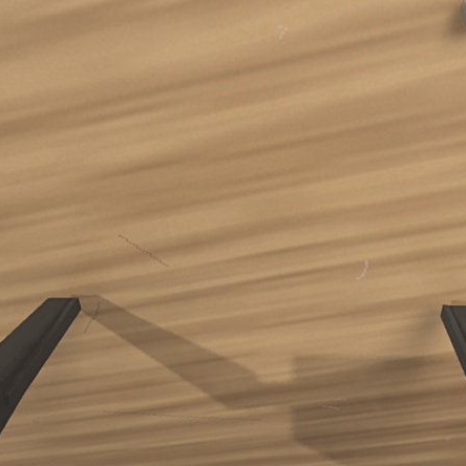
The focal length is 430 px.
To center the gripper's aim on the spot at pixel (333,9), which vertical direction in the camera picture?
up
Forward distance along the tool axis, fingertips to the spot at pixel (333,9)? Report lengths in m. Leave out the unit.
0.005
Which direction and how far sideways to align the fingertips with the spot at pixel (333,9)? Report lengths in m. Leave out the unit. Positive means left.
-0.016
